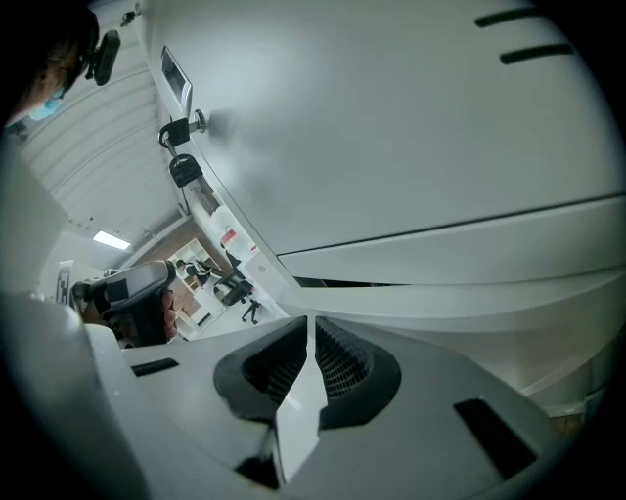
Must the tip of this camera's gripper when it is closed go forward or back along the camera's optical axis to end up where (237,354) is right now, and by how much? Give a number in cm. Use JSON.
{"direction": "back", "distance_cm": 5.1}

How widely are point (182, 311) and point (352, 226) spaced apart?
408.7 cm

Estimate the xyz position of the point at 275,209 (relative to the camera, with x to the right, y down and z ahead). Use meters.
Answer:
(-0.026, -0.026, 0.098)

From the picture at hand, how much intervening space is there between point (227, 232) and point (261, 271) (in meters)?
0.464

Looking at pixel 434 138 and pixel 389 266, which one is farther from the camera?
pixel 389 266

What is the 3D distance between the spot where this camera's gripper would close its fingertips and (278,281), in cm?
130.3

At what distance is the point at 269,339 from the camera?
7.2 cm

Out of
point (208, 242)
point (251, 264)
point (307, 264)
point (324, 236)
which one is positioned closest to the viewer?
point (324, 236)

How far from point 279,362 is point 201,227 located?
14.444 feet

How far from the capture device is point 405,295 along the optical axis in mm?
79

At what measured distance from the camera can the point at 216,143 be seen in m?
0.088

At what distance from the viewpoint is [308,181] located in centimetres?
6.7

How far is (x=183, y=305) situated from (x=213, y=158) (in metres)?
3.942

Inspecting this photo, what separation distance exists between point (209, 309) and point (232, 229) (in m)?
2.731

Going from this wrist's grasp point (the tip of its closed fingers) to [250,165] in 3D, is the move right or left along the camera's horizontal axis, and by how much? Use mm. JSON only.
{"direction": "left", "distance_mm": 33}

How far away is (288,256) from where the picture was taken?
0.436 ft

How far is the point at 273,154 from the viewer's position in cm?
6.8

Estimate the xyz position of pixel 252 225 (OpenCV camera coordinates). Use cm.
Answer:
(-5.9, -2.2, 13.8)

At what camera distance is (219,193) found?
0.464 feet

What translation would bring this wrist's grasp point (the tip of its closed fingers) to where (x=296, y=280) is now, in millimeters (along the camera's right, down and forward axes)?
(-11, -15, 57)

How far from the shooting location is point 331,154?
52 mm

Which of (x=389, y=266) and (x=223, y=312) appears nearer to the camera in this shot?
(x=389, y=266)

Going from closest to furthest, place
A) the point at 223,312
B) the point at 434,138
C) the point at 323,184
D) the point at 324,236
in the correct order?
the point at 434,138 → the point at 323,184 → the point at 324,236 → the point at 223,312

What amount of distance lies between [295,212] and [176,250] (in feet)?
15.100

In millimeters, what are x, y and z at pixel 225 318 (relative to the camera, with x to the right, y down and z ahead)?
(-1739, 1423, 2523)

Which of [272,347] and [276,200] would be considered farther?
[276,200]

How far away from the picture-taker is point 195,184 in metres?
2.290
